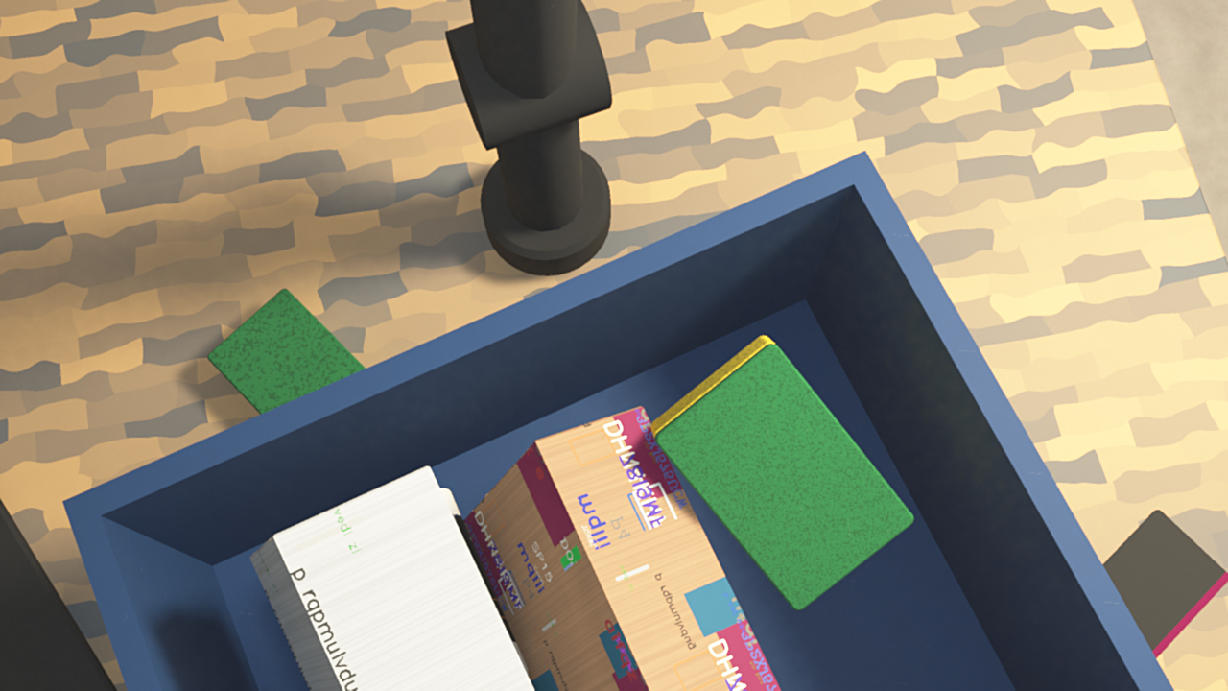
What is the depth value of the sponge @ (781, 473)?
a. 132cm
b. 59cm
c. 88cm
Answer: b.
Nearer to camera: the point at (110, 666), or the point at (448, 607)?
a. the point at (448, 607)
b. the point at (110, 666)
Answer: a.
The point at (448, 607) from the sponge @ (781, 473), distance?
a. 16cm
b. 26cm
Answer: a.
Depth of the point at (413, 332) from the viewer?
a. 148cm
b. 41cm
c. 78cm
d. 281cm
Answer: c.
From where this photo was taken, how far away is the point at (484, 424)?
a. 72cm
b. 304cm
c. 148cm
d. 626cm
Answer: a.
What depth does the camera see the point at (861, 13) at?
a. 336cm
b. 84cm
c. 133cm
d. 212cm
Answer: b.
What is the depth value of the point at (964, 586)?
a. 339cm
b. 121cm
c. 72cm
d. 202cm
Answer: c.
